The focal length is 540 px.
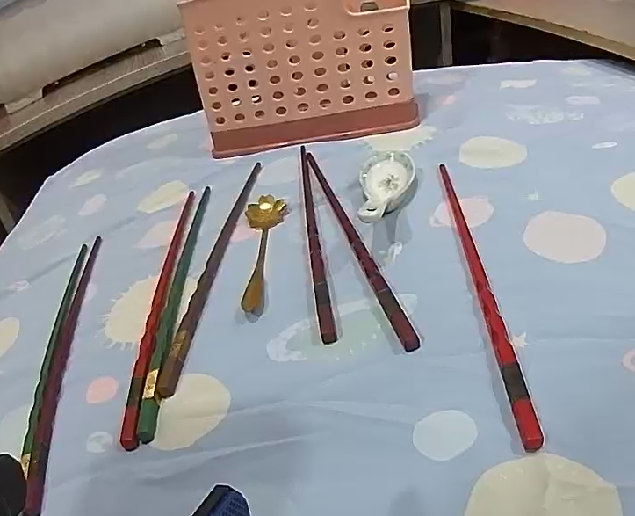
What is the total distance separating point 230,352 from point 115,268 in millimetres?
147

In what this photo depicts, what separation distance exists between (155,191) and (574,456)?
1.283ft

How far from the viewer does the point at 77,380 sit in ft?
0.913

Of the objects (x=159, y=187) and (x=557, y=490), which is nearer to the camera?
(x=557, y=490)

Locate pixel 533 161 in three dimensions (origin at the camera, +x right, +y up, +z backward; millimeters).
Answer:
(148, 71, -359)

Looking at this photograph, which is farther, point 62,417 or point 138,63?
point 138,63

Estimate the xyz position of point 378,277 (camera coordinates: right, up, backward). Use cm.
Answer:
(3.1, -1.0, -27.8)

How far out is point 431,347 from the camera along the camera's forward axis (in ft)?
0.771

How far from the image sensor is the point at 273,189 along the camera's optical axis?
401mm

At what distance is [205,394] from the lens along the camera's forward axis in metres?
0.246

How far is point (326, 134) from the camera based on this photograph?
18.18 inches

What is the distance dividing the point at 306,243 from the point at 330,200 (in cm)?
4.3

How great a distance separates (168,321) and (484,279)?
171mm

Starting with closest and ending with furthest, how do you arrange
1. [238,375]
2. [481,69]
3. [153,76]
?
[238,375]
[481,69]
[153,76]

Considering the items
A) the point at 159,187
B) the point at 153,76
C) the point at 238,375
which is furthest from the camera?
the point at 153,76

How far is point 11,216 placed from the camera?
73.8 cm

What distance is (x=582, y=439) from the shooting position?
6.92 inches

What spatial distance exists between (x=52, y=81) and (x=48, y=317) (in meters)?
0.560

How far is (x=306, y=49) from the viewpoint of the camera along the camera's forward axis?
1.379 ft

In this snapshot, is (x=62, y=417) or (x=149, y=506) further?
(x=62, y=417)

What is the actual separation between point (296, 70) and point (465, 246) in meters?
0.229

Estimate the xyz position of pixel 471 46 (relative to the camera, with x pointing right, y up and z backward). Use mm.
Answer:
(248, 382, -894)

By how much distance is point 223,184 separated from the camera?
0.430 m
